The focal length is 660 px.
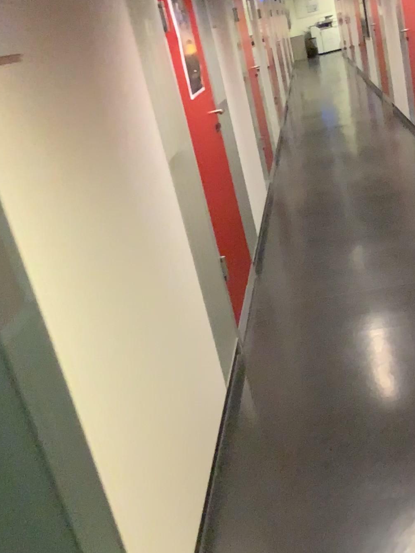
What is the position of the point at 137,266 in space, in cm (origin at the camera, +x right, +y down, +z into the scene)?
(-20, -3, 187)

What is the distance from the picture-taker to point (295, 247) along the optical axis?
4.43 meters

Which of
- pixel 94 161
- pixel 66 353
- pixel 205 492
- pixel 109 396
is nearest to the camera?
pixel 66 353

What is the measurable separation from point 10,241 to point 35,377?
0.29 m

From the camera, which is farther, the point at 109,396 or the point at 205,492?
the point at 205,492

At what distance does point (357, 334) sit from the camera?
10.1ft

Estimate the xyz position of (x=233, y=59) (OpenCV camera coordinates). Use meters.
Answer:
(0.19, -1.57, 4.74)

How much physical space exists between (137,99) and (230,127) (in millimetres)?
1963

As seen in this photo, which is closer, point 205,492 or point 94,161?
point 94,161

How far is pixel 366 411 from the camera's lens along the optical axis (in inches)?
98.5

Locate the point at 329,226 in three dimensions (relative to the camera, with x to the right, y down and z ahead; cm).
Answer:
(87, -36, 467)

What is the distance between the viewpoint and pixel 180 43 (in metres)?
3.08

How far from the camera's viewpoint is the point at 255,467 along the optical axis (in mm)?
2341

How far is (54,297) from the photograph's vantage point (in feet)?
4.31

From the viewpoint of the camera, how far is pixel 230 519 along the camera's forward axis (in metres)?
2.12

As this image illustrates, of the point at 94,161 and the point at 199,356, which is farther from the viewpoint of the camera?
the point at 199,356

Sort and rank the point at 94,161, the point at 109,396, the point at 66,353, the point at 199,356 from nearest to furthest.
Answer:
the point at 66,353 < the point at 109,396 < the point at 94,161 < the point at 199,356

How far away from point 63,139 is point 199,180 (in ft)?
5.15

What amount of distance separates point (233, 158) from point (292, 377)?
1617mm

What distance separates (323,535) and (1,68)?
5.10ft

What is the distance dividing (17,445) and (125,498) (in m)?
0.36

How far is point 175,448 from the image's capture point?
1.92 m

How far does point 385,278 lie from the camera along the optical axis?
11.8ft
